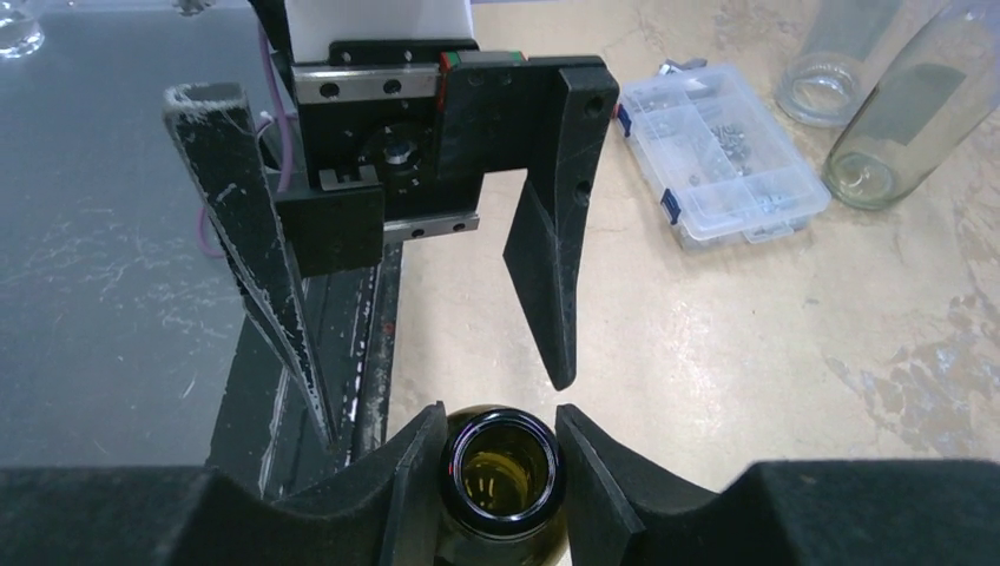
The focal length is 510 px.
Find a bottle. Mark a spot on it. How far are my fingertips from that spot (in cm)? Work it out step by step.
Where the fingertips would meet: at (500, 415), depth ≈ 14.6 cm
Bottle: at (935, 94), depth ≈ 38.7 cm
Forward = object depth − fingertip depth = 38.7 − 14.6 = 24.1 cm
Right of the fingertips ≈ 32.9 cm
Down from the fingertips ≈ -18.5 cm
Straight-line distance = √(forward² + right² + down²) = √(24.1² + 32.9² + (-18.5)²) = 44.8 cm
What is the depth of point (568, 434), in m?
0.118
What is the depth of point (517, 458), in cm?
12.8
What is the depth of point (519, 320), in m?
0.453
